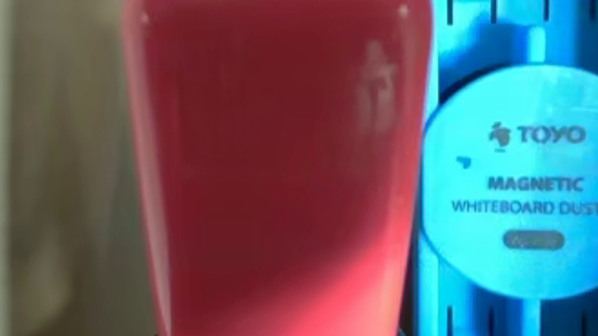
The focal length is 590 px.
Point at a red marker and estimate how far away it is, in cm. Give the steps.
Pixel: (280, 8)
Edges: (140, 186), (415, 186)
Apparent span = 415 - 140 = 275 px
Actual span: about 2.5 cm
Distance = focal length * actual span / apparent span = 590 * 2.5 / 275 = 5.4 cm
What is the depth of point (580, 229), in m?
0.129
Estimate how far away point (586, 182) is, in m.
0.128
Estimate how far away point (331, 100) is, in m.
0.051
